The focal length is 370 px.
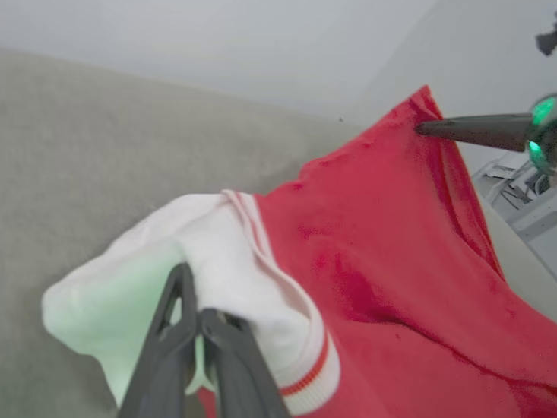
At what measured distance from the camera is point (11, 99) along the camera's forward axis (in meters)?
0.218

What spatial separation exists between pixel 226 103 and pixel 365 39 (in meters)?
0.367

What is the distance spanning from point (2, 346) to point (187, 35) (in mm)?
427

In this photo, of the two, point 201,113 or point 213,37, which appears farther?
point 213,37

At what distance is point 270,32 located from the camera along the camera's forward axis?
52.1 cm

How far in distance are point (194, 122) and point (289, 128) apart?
10.4 centimetres

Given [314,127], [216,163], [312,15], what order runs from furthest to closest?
[312,15] > [314,127] > [216,163]

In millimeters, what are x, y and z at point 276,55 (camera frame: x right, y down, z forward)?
(-4, -222, 557)

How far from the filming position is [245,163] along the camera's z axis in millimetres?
300

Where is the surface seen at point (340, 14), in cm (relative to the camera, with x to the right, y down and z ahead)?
(8.6, -27.6, 56.1)

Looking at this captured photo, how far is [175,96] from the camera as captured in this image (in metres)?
0.317

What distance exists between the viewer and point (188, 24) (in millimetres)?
450

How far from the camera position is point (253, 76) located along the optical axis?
0.562 meters

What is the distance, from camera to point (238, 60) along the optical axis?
1.734ft

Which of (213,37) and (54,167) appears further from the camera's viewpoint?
(213,37)

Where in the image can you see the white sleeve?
(140, 258)

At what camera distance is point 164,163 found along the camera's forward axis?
25.2 cm

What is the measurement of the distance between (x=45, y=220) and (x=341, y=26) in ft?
1.736
